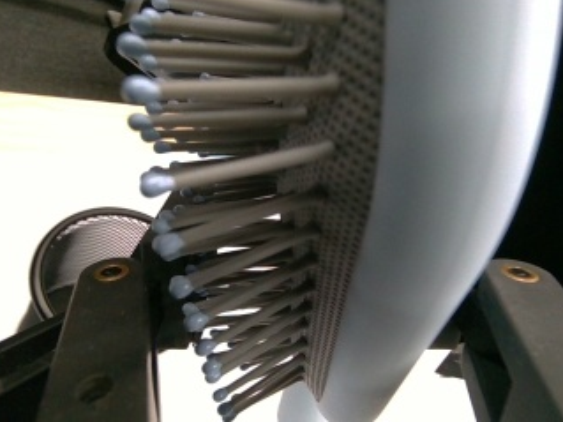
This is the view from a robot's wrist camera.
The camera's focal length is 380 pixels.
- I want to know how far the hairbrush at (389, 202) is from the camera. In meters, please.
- About 0.055 metres.
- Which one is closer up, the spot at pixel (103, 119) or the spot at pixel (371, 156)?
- The spot at pixel (371, 156).
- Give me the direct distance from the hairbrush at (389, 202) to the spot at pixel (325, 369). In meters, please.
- About 0.047 metres.
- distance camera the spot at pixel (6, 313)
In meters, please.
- About 0.246 metres.
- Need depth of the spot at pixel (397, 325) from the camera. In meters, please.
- About 0.067 metres.
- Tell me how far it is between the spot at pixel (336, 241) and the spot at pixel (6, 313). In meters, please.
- About 0.269 metres.
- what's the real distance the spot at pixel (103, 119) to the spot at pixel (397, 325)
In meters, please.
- About 0.443 metres.
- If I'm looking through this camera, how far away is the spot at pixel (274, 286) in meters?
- About 0.078 metres.
